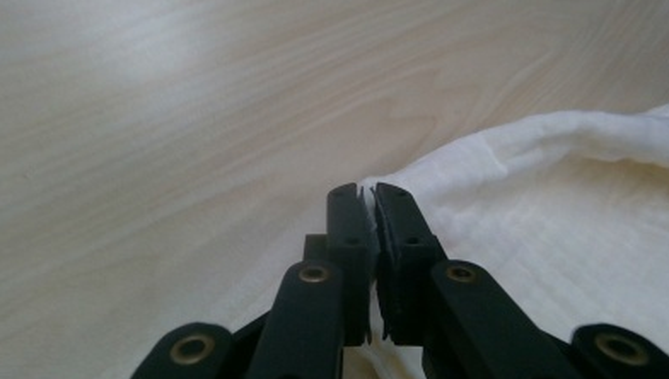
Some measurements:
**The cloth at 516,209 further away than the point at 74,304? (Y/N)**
Y

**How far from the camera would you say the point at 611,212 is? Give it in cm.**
16 centimetres

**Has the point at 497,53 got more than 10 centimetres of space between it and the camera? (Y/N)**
Y

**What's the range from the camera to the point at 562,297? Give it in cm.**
13 centimetres

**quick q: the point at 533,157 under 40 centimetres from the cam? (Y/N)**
Y

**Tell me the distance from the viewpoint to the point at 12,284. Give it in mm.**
110 millimetres

